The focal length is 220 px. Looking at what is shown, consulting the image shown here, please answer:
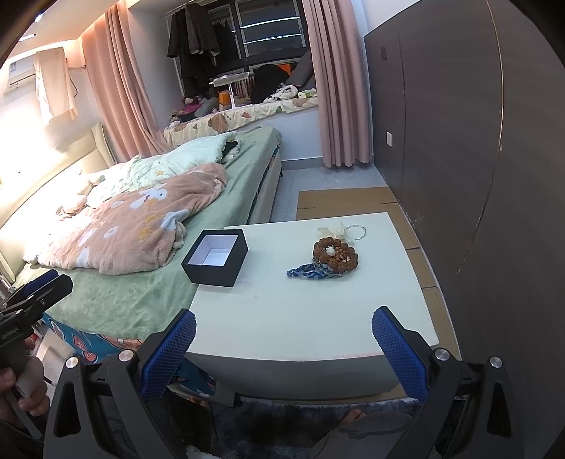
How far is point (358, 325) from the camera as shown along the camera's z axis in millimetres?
321

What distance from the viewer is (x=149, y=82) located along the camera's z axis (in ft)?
5.463

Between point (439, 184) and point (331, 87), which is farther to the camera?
point (331, 87)

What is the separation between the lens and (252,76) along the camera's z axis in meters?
1.887

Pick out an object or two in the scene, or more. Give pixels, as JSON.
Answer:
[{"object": "brown bead bracelet", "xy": [334, 253]}, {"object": "blue bead strand", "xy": [309, 272]}, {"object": "metal ring", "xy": [343, 230]}]

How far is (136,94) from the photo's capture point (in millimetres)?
1559

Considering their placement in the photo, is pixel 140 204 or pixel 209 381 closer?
pixel 209 381

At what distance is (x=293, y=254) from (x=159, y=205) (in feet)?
1.622

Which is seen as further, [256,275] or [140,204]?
[140,204]

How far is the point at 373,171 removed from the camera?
179.8 cm

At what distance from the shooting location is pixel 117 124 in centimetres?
171.0

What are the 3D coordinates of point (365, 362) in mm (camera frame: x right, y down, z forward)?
(131, 206, 288)

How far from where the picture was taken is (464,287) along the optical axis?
595mm

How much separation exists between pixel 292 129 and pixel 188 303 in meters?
1.770

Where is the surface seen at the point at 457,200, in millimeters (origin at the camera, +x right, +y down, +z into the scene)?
(658, -123, 647)

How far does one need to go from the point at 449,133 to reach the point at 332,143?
1172mm

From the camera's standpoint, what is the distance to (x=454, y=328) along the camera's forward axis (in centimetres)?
62.3

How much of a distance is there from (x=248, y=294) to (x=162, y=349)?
1.169ft
